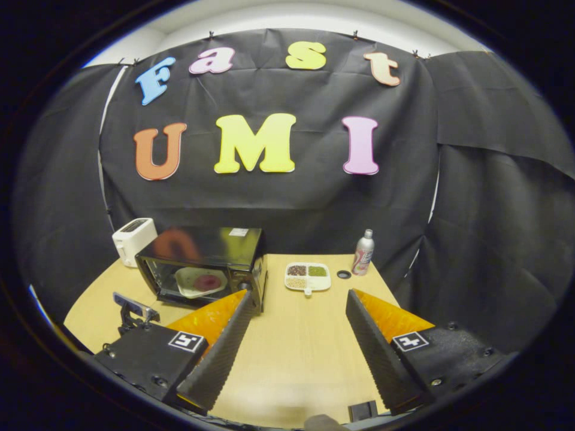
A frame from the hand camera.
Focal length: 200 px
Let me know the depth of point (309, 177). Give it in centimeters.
76.3

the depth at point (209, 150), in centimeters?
70.6

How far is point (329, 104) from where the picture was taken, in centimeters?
65.7

